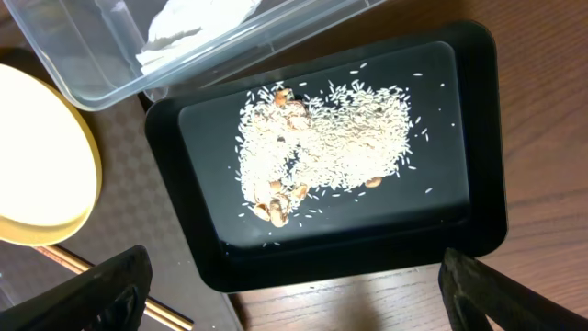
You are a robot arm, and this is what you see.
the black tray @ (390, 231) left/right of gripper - Right
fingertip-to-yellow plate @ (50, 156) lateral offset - Left: 0.25 metres
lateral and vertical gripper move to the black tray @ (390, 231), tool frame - Right: 0.10 metres; down: 0.11 metres
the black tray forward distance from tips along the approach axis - 0.17 metres
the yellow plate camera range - 0.30 metres
